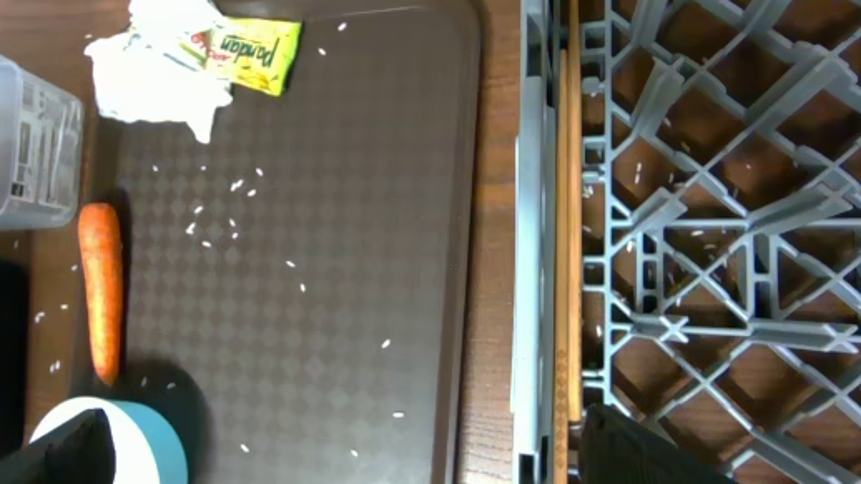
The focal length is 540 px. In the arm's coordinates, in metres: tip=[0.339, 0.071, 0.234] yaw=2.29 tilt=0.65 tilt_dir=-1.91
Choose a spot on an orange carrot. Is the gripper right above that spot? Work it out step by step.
Orange carrot: at (98, 222)
Spot straight below the gripper: (496, 364)
Offset right in the image ~ -0.283 m
Offset up in the image ~ 0.097 m
Image right, in the arm's axes = (cos(yaw), sin(yaw)) = (cos(2.29), sin(2.29)) = (-0.659, 0.752)
Image up, in the arm's axes = (-sin(yaw), cos(yaw)) = (-0.752, -0.659)
Move = offset right * image right + offset up * image up = -0.283 * (-0.659, 0.752) + 0.097 * (-0.752, -0.659) = (0.114, -0.277) m
Target = tip + move = (0.339, 0.071) + (0.114, -0.277) = (0.453, -0.206) m
Length of the move = sqrt(0.114**2 + (-0.277)**2) = 0.300 m
Lined up (within 0.02 m)? 0.300 >= 0.02, so no
